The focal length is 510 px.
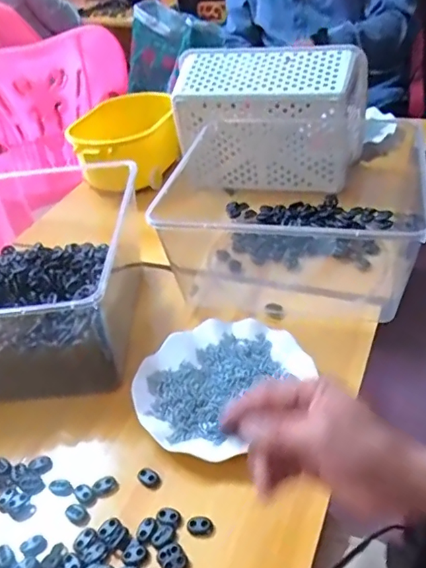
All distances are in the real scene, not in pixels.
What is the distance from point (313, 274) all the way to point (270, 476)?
0.400 m

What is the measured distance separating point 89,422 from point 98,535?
7.86 inches

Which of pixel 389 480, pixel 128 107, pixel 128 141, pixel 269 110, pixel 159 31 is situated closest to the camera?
pixel 389 480

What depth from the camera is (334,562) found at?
422 mm

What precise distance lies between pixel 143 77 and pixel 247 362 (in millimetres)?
1485

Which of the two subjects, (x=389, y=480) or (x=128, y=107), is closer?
(x=389, y=480)

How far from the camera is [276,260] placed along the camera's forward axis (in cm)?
72.7

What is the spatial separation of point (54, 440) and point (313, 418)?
40.0cm

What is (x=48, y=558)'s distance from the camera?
0.421m

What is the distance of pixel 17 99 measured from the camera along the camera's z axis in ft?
4.017

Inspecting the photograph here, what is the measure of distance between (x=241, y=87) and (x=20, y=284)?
17.02 inches

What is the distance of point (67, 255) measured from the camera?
0.664 m

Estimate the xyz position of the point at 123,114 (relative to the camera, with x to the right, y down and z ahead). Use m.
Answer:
(-0.177, -0.334, 1.060)

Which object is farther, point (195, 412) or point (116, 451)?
point (116, 451)

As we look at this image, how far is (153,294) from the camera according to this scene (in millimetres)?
733

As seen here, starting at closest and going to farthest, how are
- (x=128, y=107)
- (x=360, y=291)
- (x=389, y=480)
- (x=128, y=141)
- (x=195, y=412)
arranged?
1. (x=389, y=480)
2. (x=195, y=412)
3. (x=360, y=291)
4. (x=128, y=141)
5. (x=128, y=107)

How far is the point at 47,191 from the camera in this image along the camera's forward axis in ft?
4.713

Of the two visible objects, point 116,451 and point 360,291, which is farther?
point 360,291

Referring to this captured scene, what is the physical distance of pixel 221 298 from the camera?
2.108 ft

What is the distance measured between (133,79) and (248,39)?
0.557m

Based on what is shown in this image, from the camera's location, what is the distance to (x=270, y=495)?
0.341 m

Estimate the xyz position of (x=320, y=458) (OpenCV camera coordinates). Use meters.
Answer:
(0.071, 0.116, 0.328)

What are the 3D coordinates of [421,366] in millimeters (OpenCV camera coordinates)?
(613, 242, 1459)
